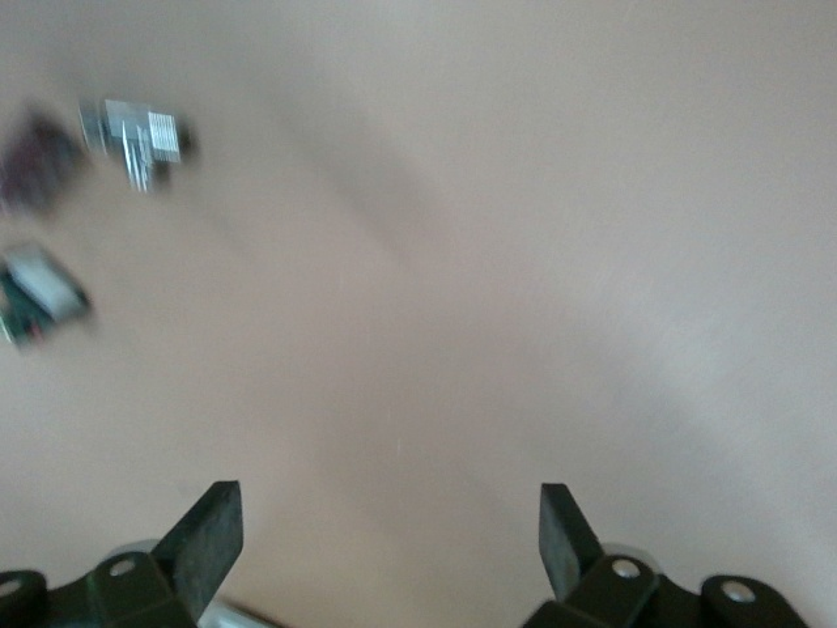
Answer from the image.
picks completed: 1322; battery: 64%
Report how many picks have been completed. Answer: 1322 picks
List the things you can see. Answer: Two black gripper fingers, a pale surface, a blurry silvery object, a dark purplish-brown object, a green and white object, and part of a pale object at the bottom edge.
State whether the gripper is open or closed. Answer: The gripper is open, with a wide gap between its fingers.
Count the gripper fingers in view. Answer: Two
How far is it, along the gripper's heading, from the fingertips to the point @ x=39, y=295 in cm? Number only. Answer: 17.2
What horizontal-and-vertical displacement aligns the gripper with the point @ x=39, y=295 in cm? Answer: 24.2 to the left, then 6.4 up
